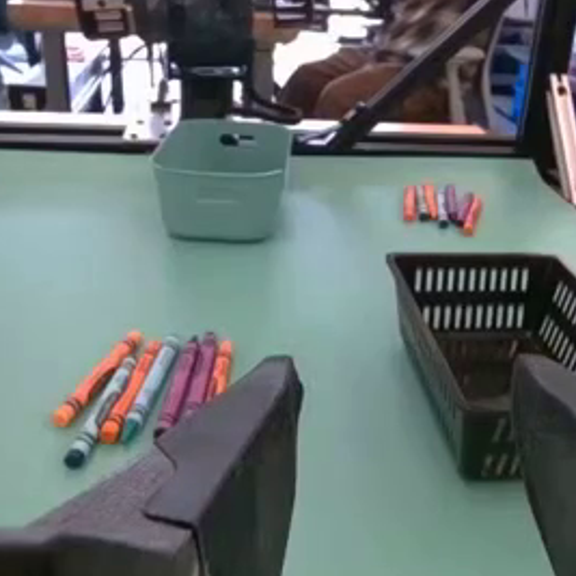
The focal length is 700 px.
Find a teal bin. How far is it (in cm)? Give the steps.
Position in the image: (221, 175)
Opposite edges: (156, 181), (285, 181)
Size in the image = 285 - 156 = 129 px
Physical size ≈ 9.6 cm
Depth = focal length · physical size / size in the image = 700 · 9.6 / 129 = 52.1 cm
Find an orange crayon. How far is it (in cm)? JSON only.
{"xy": [126, 348], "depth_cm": 39.0}
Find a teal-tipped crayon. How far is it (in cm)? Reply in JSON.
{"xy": [87, 439], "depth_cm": 32.5}
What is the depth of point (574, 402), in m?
0.09
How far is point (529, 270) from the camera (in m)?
0.44
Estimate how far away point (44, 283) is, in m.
0.47
